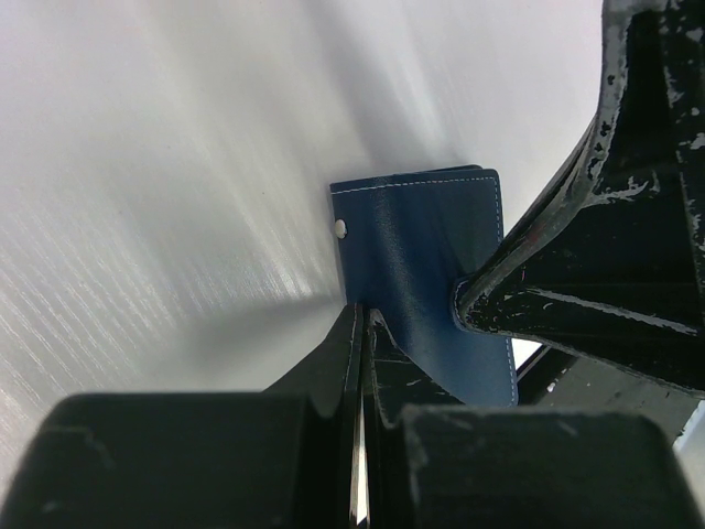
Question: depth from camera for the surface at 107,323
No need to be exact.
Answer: Approx. 0.12 m

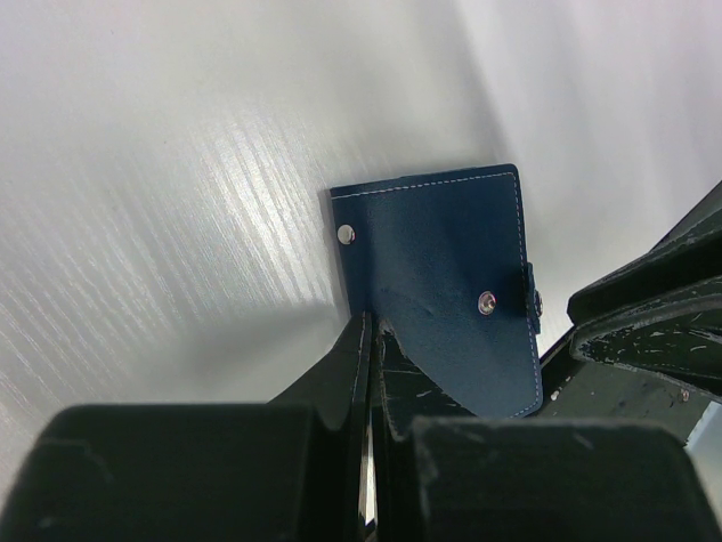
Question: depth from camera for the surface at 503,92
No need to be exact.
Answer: Approx. 0.20 m

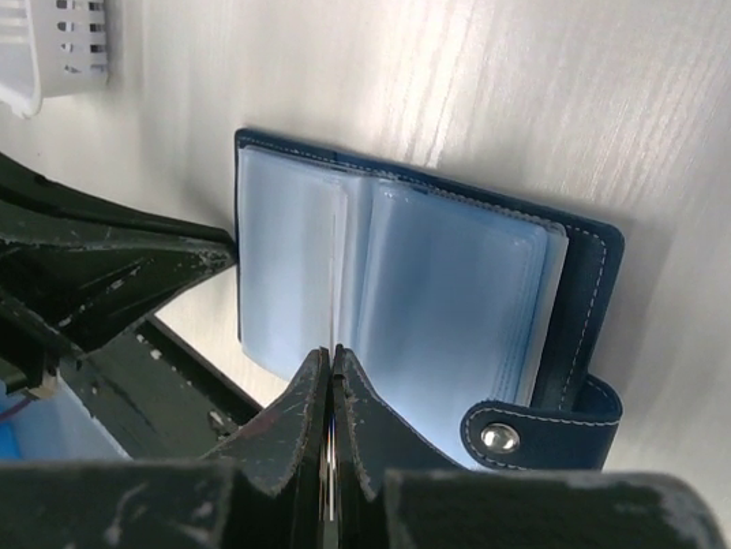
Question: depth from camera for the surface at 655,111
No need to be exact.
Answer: Approx. 0.13 m

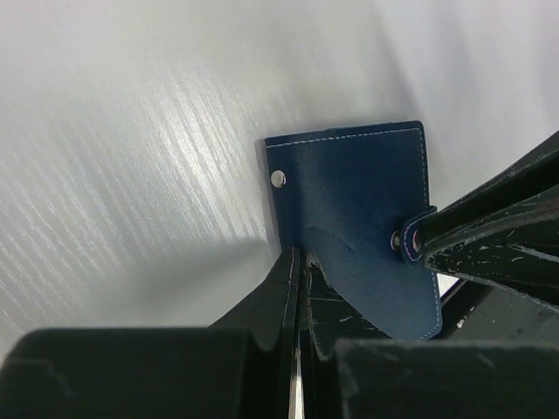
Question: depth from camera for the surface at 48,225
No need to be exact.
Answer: Approx. 0.12 m

